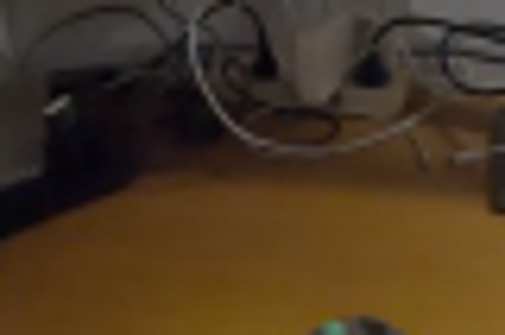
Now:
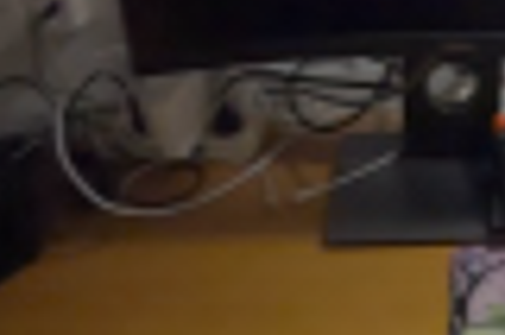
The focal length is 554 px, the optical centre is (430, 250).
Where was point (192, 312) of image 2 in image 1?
[335, 262]
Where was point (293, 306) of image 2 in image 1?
[464, 268]
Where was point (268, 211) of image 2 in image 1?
[421, 170]
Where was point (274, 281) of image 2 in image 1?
[437, 239]
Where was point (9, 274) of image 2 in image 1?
[90, 201]
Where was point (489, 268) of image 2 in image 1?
out of view
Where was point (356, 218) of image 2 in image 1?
out of view
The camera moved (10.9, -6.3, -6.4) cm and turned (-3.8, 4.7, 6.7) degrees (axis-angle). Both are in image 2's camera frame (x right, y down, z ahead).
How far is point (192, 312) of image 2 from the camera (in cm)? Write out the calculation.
Same point in image 1: (335, 262)
Lens distortion: too large to triangulate
Depth by eye ≈ 45.6 cm
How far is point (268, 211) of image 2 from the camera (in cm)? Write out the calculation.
Same point in image 1: (421, 170)
Lens distortion: too large to triangulate
Depth by eye ≈ 55.9 cm
